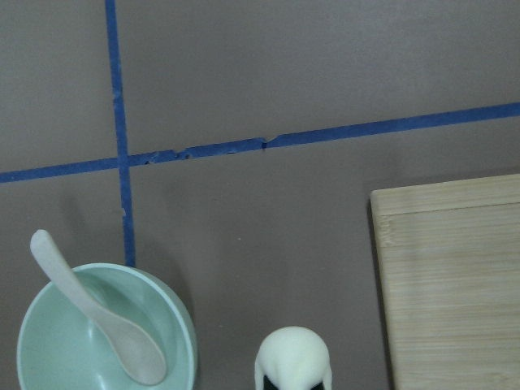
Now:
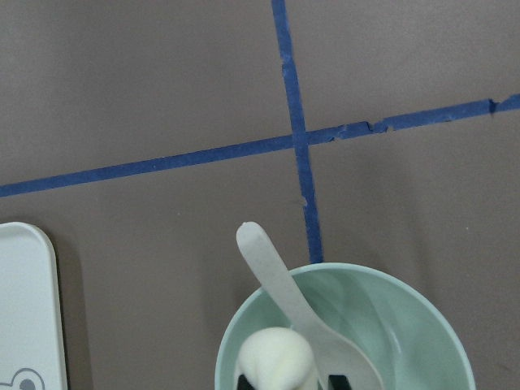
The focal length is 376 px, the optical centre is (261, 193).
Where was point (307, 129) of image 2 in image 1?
[129, 153]
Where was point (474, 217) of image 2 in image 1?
[245, 229]
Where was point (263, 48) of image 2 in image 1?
[100, 85]
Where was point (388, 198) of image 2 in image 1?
[185, 212]
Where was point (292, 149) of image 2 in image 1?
[117, 169]
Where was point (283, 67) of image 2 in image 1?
[114, 101]
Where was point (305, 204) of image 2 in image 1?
[124, 214]
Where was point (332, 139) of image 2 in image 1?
[147, 162]
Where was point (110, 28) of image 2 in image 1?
out of view
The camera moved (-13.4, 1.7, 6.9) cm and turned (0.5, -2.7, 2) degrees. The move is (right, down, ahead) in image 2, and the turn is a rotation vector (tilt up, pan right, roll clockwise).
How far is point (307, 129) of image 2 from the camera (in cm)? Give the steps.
Match in image 1: (129, 153)
Lens distortion: small
Corrected for the turn = (129, 153) rotated by (-0.5, 2.7, -2) degrees = (147, 161)
Shift in x = 147 − 307 = -160 px
Pixels from centre = 147 − 261 = -114 px
Depth = (focal length × move right − pixels from centre × move ahead) / shift = (376 × (-13.4) − (-114) × 6.9) / (-160) = (-5038.4 − (-786.6)) / (-160) = -4251.8 / (-160) = 26.6 cm
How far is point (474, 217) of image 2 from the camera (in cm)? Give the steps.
Match in image 1: (245, 229)
Lens distortion: small
Corrected for the turn = (245, 229) rotated by (-0.5, 2.7, -2) degrees = (264, 233)
Shift in x = 264 − 474 = -210 px
Pixels from centre = 264 − 261 = 3 px
Depth = (focal length × move right − pixels from centre × move ahead) / shift = (376 × (-13.4) − 3 × 6.9) / (-210) = (-5038.4 − 20.7) / (-210) = -5059.1 / (-210) = 24.1 cm
